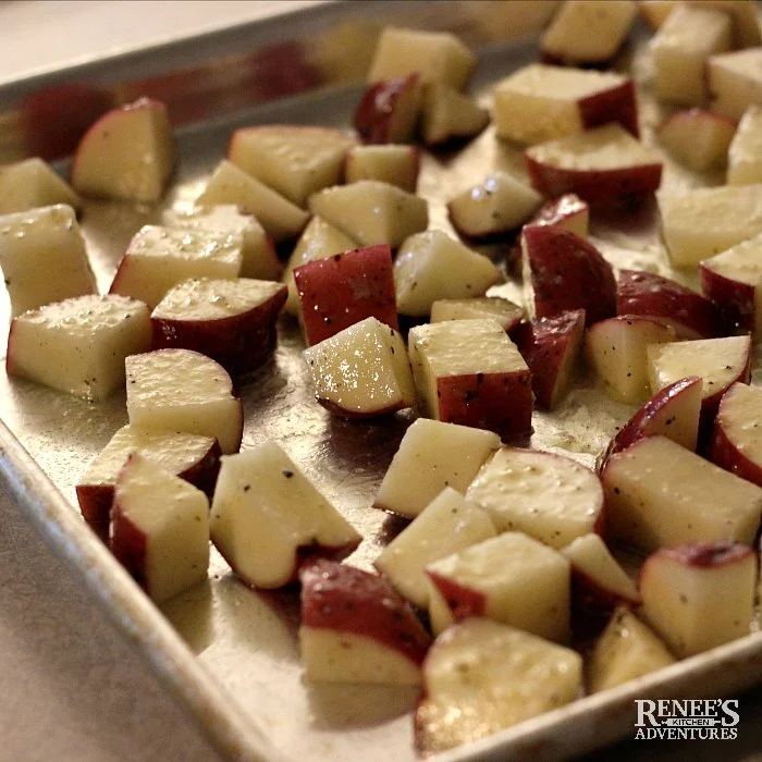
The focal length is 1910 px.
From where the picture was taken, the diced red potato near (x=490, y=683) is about 36.0 cm away.
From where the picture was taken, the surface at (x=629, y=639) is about 37.7 cm away.
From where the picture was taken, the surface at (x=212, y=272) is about 49.7 cm away.
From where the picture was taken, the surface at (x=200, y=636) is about 39.9 cm away.
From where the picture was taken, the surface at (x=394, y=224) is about 52.4 cm away.
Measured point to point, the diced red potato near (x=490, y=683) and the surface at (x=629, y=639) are 3.3 cm apart.
